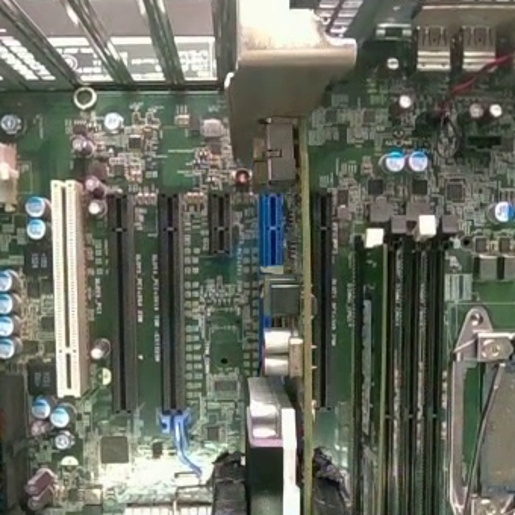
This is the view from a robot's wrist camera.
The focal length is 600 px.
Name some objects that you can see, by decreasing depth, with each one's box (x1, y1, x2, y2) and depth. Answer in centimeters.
1. black pcie slot: [351, 236, 367, 515]; 25.2 cm
2. black pcie slot: [158, 194, 185, 412]; 24.7 cm
3. blue cable: [173, 415, 201, 477]; 24.4 cm
4. blue pcie slot: [259, 194, 285, 270]; 24.0 cm
5. black pcie slot: [108, 195, 138, 414]; 23.9 cm
6. black ram slot: [208, 192, 232, 254]; 23.9 cm
7. black pcie slot: [312, 192, 335, 407]; 23.8 cm
8. white pci slot: [50, 180, 89, 397]; 23.3 cm

